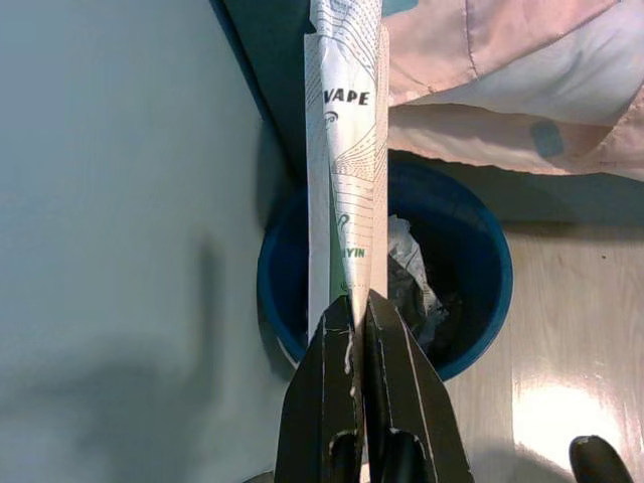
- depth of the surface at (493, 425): 0.655 metres.
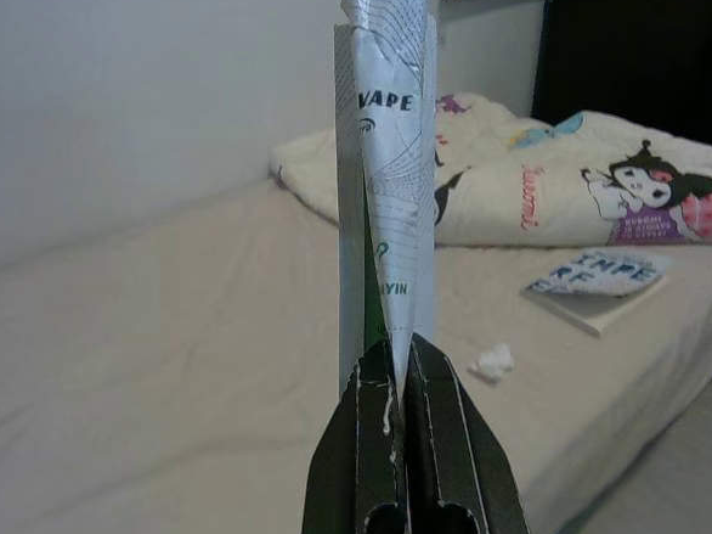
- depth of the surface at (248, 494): 0.541 metres.
